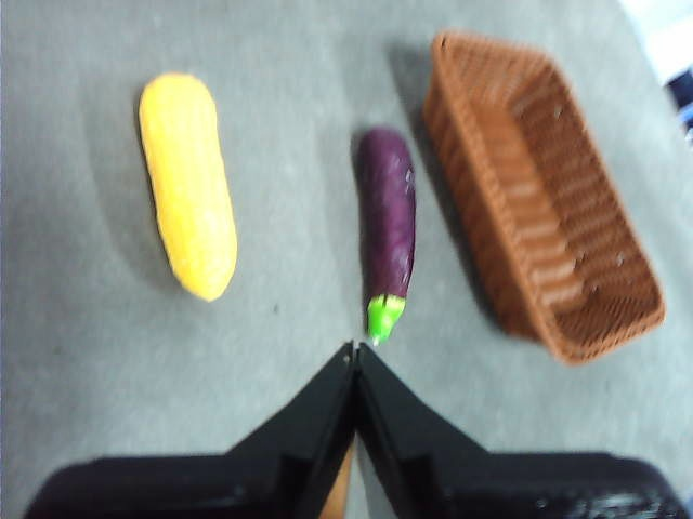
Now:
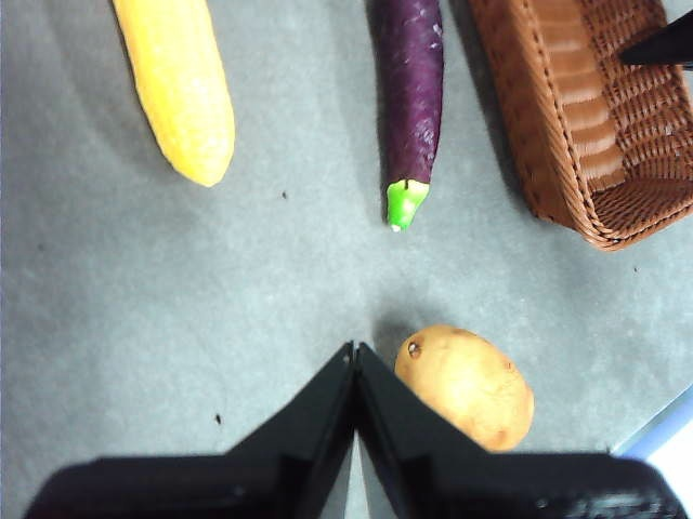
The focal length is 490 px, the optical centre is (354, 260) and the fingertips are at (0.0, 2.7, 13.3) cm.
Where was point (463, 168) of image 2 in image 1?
[437, 289]
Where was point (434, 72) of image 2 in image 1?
[407, 211]
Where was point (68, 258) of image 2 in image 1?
[80, 362]
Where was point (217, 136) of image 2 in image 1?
[221, 258]
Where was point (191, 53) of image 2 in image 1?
[206, 193]
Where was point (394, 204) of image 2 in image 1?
[374, 320]
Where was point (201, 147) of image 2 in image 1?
[207, 267]
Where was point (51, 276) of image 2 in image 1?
[63, 376]
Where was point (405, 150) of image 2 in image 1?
[383, 273]
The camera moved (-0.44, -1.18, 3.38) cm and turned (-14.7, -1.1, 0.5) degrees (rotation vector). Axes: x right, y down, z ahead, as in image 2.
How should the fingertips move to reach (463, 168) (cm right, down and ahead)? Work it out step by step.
Same point in image 1: (437, 289)
Lens distortion: small
Without the rotation = (437, 289) rotated by (14.7, 1.1, -0.5) degrees = (448, 161)
Disparity in x = 448 - 463 = -15 px
Pixels from centre = 448 - 354 = 94 px
Depth = (focal length · move right - pixels from centre · move ahead) / disparity = (490 · (-0.44) - 94 · 3.38) / (-15) = (-215.6 - 317.72) / (-15) = -533.32 / (-15) = 35.6 cm
Right of the camera = (x - centre x) · depth / focal length = (463 - 354) · 35.6 / 490 = 7.9 cm
Down from the camera = (y - centre y) · depth / focal length = (168 - 260) · 35.6 / 490 = -6.7 cm
From the fingertips = (right, down, depth) - fingertips = (7.9, -6.7, 35.6) - (0.0, 2.7, 13.3) = (7.9, -9.4, 22.3) cm
Between the fingers? no
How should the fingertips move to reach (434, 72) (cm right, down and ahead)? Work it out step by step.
Same point in image 1: (407, 211)
Lens distortion: small
Without the rotation = (407, 211) rotated by (14.7, 1.1, -0.5) degrees = (419, 77)
Disparity in x = 419 - 434 = -15 px
Pixels from centre = 419 - 354 = 65 px
Depth = (focal length · move right - pixels from centre · move ahead) / disparity = (490 · (-0.44) - 65 · 3.38) / (-15) = (-215.6 - 219.7) / (-15) = -435.3 / (-15) = 29.0 cm
Right of the camera = (x - centre x) · depth / focal length = (434 - 354) · 29.0 / 490 = 4.7 cm
Down from the camera = (y - centre y) · depth / focal length = (72 - 260) · 29.0 / 490 = -11.1 cm
From the fingertips = (right, down, depth) - fingertips = (4.7, -11.1, 29.0) - (0.0, 2.7, 13.3) = (4.7, -13.8, 15.7) cm
Between the fingers? no
